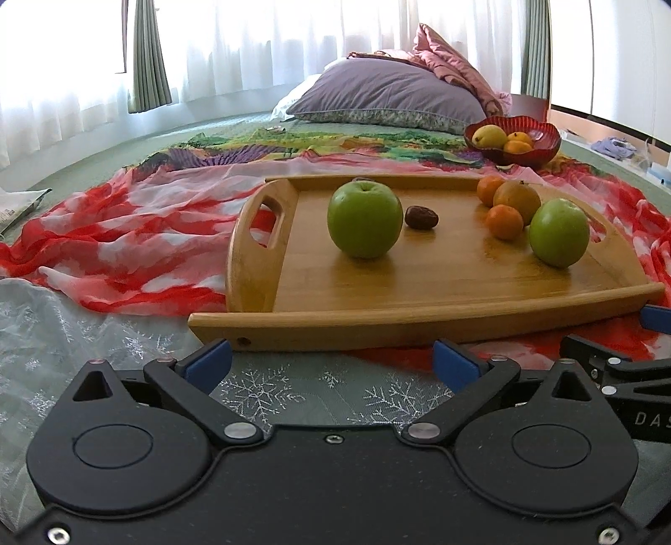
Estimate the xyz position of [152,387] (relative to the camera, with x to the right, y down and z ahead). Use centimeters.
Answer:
(-5.4, 3.7, 7.7)

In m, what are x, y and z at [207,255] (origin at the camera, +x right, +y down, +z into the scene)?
(-0.103, -0.007, 0.241)

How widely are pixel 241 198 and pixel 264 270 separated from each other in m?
0.185

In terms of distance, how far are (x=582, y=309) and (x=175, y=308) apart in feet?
0.905

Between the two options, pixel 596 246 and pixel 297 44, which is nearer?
pixel 596 246

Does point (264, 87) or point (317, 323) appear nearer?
point (317, 323)

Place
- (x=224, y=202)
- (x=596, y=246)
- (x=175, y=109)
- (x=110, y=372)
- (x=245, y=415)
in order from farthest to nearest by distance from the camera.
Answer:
(x=175, y=109) → (x=224, y=202) → (x=596, y=246) → (x=245, y=415) → (x=110, y=372)

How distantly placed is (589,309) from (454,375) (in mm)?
134

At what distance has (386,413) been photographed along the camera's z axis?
0.134 metres

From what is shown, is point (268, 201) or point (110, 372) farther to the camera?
point (268, 201)

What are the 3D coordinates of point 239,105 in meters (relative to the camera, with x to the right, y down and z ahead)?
(-0.513, -0.862, 1.486)

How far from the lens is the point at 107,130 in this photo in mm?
1138

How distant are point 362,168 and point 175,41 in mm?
1577

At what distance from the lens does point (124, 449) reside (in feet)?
0.147

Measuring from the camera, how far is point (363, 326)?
0.156m

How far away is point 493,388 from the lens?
0.239 ft

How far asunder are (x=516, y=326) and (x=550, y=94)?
1842mm

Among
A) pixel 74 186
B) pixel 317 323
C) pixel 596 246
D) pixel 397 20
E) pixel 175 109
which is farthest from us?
pixel 175 109

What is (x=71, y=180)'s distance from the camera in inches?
25.76

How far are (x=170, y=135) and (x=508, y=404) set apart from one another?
1450mm

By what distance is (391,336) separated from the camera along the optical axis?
0.160 m

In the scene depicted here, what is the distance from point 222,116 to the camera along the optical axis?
1.519 metres

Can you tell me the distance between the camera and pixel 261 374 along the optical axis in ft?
0.510
